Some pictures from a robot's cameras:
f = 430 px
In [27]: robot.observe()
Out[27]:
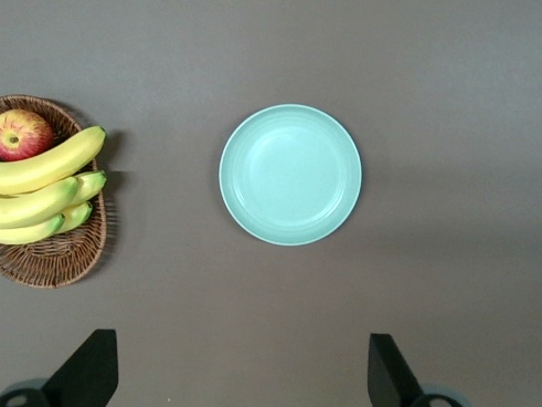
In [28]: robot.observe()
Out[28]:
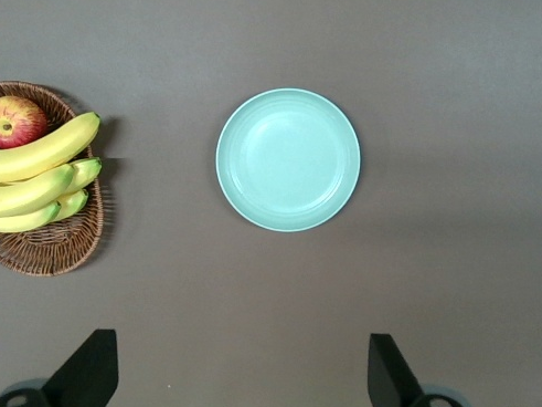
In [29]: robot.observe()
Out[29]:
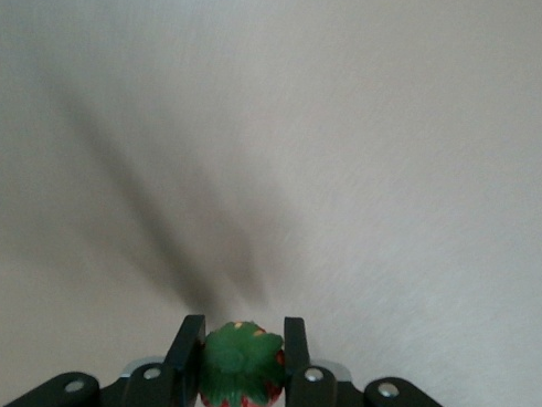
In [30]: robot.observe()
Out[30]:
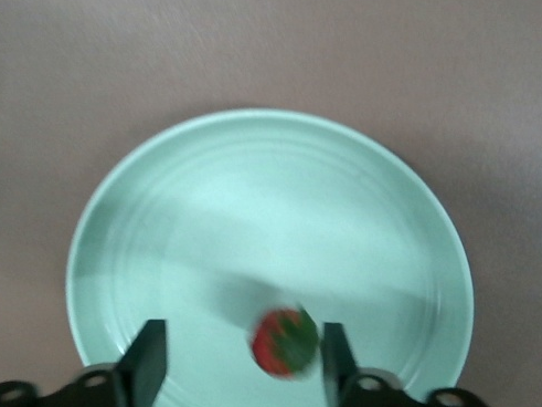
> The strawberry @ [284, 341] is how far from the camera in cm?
20.5 centimeters
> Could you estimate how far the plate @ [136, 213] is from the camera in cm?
21.8 centimeters
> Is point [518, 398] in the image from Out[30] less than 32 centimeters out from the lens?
yes
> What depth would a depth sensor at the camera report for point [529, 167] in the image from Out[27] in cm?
61.3 centimeters
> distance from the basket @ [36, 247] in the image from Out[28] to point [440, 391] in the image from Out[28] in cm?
66.9 centimeters
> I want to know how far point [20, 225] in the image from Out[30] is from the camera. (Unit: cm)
23.7 centimeters
